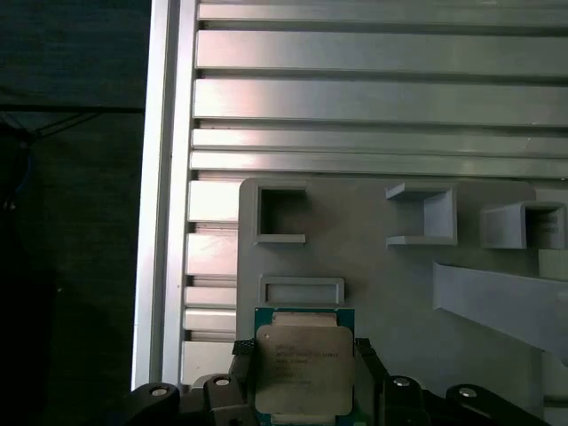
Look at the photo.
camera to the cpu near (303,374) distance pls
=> 15.1 centimeters.
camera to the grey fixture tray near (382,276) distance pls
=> 25.3 centimeters.
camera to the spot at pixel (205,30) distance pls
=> 27.5 centimeters.
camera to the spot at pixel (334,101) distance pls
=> 26.9 centimeters.
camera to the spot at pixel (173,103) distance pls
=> 27.5 centimeters.
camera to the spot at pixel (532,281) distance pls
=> 15.1 centimeters.
